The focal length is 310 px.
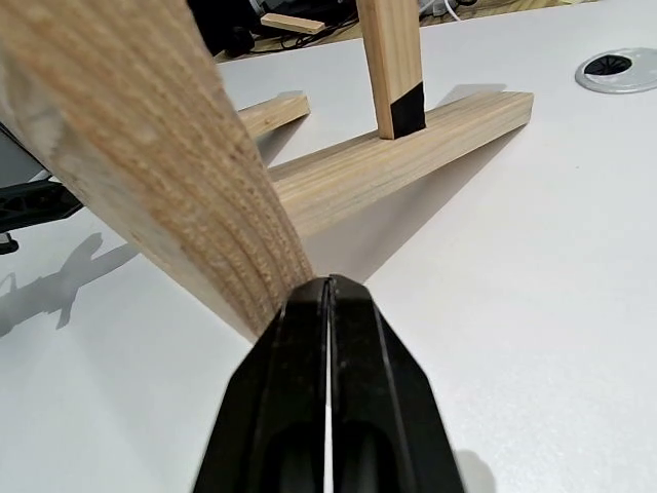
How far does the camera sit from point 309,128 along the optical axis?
0.32 m

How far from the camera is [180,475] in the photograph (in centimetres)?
15.2

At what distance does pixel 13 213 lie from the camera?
0.22 meters

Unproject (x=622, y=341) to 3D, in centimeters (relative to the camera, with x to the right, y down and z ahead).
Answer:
(11.5, 3.0, 12.1)

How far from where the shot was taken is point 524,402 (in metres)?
0.12

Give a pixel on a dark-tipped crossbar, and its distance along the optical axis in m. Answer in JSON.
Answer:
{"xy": [391, 62], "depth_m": 0.145}

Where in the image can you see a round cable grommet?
[616,70]

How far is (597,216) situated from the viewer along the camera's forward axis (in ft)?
0.51

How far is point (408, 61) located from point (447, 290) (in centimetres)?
11.3

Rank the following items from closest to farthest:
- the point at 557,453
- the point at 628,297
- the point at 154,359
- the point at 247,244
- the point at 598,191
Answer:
the point at 247,244, the point at 557,453, the point at 628,297, the point at 598,191, the point at 154,359

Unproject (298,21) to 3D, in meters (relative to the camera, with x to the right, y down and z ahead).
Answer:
(-0.053, -0.424, 0.544)

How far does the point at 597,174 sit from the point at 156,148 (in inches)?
8.29

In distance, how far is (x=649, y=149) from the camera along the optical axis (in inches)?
6.51

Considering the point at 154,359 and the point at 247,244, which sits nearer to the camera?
the point at 247,244

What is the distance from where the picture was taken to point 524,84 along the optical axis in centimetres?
23.6

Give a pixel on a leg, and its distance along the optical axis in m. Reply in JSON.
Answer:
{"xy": [399, 163], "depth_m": 0.156}

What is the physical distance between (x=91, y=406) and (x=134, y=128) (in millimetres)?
217

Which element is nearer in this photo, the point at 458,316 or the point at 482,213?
the point at 458,316

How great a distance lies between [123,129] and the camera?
60 mm

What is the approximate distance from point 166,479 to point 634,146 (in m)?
0.30
